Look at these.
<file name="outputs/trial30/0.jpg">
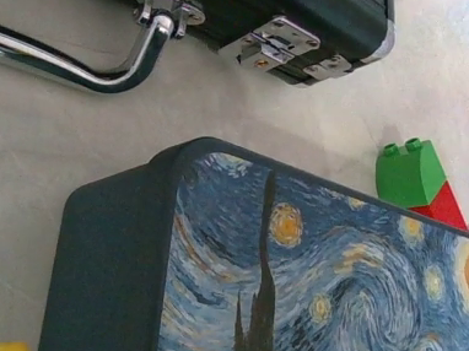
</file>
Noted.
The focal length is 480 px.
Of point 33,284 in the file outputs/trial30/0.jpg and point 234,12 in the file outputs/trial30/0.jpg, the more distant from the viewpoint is point 234,12 in the file outputs/trial30/0.jpg.
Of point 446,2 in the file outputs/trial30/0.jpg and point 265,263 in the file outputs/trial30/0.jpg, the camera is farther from point 446,2 in the file outputs/trial30/0.jpg.
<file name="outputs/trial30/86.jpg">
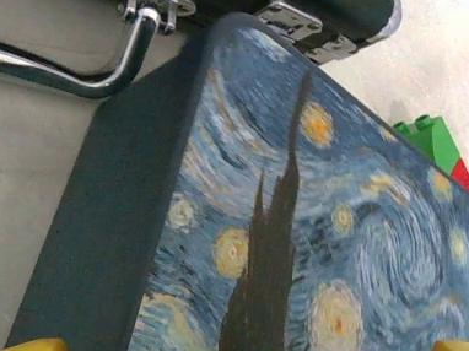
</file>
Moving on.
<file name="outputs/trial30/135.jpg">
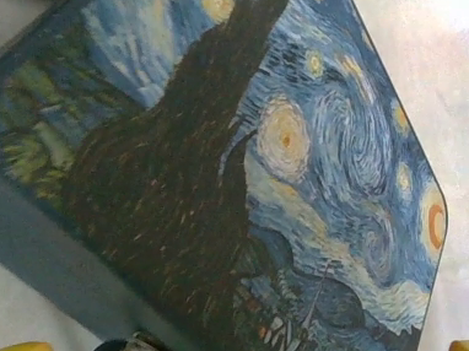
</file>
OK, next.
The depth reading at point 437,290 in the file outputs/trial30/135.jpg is 39.6 centimeters.
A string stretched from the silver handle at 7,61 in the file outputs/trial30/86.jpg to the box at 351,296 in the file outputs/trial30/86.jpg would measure 12.4 centimeters.
